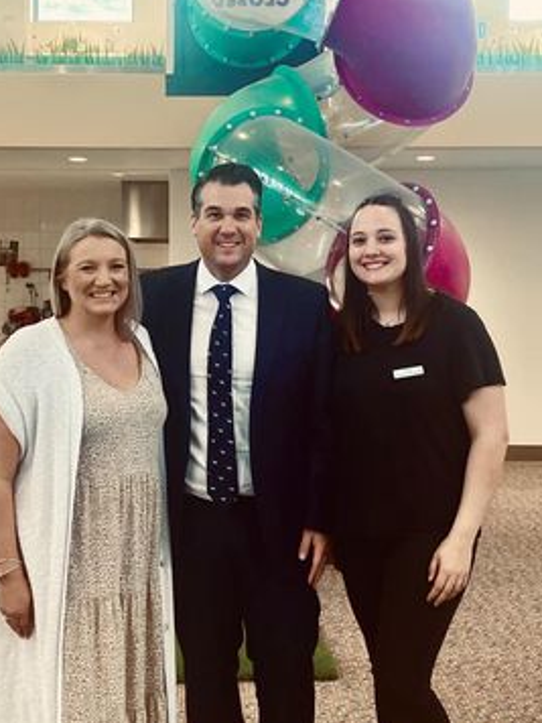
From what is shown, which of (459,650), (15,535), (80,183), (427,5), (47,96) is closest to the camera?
(15,535)

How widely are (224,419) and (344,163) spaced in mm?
1340

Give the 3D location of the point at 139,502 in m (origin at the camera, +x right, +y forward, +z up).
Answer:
(-0.29, 2.00, -0.30)

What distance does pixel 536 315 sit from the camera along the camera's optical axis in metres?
8.15

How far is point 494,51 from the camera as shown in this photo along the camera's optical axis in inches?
282

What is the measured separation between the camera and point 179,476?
2.08 meters

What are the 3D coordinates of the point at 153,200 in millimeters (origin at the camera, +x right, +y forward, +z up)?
(-1036, 7994, 1417)

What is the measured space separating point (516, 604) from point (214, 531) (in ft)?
9.11

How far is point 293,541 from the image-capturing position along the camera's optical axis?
82.7 inches

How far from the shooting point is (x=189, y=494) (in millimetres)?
2106

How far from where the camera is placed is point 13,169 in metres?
7.91

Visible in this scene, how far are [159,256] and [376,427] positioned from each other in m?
7.47

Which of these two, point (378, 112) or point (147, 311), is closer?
point (147, 311)

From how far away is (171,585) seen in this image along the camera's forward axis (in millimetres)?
2114

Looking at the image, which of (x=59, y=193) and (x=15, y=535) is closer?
(x=15, y=535)

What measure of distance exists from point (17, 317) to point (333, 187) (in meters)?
7.71

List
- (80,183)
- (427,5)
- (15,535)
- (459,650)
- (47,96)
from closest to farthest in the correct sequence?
(15,535)
(427,5)
(459,650)
(47,96)
(80,183)

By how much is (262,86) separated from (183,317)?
51.6 inches

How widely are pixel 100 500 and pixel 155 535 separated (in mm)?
164

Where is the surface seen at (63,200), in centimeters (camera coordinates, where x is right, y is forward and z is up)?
(-241, 1054, 188)

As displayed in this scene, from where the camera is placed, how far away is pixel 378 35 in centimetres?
296

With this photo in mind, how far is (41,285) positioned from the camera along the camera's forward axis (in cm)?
1068

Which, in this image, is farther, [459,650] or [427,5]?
[459,650]
